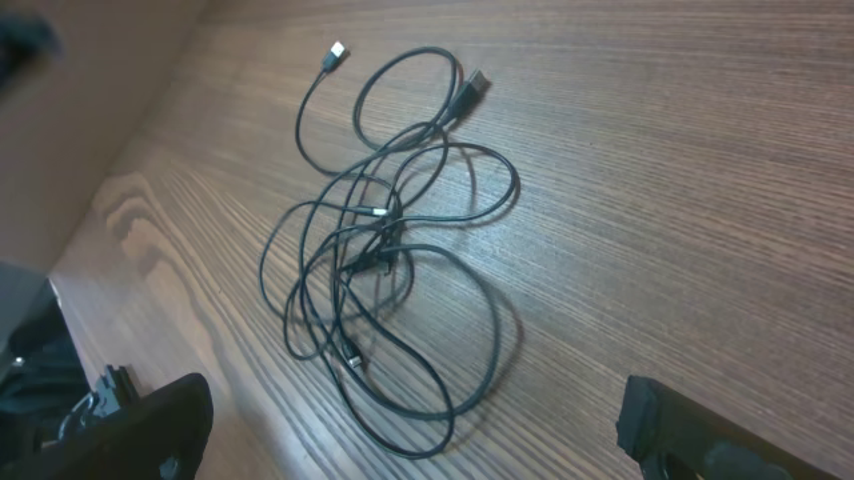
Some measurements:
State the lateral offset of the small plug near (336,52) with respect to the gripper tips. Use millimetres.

96 mm to the left

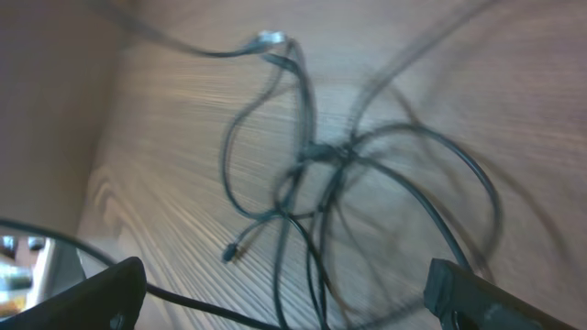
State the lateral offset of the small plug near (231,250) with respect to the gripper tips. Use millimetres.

57 mm to the left

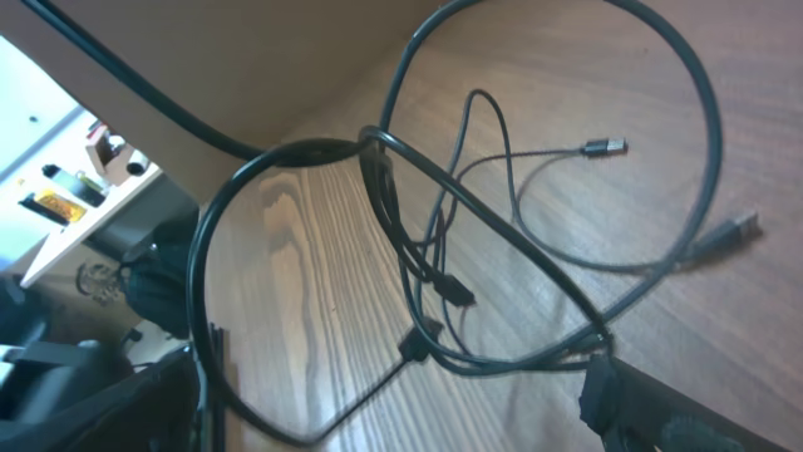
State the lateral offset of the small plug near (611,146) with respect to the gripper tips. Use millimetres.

178 mm to the right

